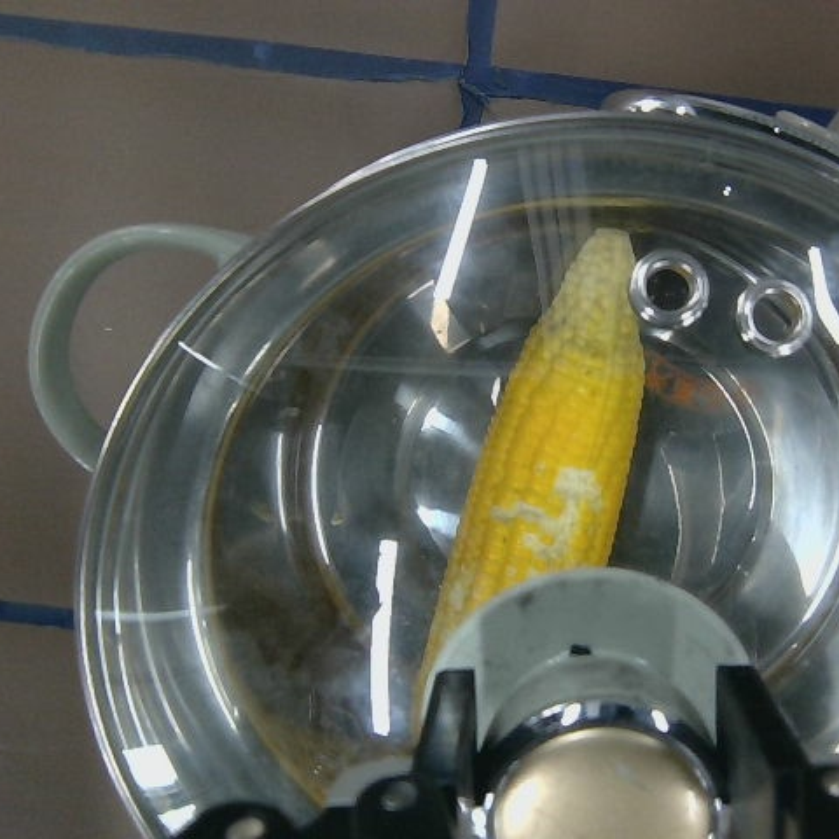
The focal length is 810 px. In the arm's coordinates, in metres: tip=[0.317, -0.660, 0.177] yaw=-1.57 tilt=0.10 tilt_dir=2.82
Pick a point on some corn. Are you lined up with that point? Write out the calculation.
Corn: pixel (540, 511)
Where the gripper would land: (596, 717)
Error right in the image: about -0.013 m
Error up in the image: about 0.016 m
Image right, in the arm's axes = (cos(yaw), sin(yaw)) = (cos(-1.57), sin(-1.57)) = (0.001, -1.000)
Image up, in the arm's axes = (-sin(yaw), cos(yaw)) = (1.000, 0.001)
Move = error right * image right + error up * image up = -0.013 * (0.001, -1.000) + 0.016 * (1.000, 0.001) = (0.016, 0.013) m
Target = tip + move = (0.317, -0.660) + (0.016, 0.013) = (0.333, -0.647) m
Distance to move = sqrt(0.016^2 + 0.013^2) = 0.021 m
Lined up (within 0.02 m)? 0.021 >= 0.02, so no
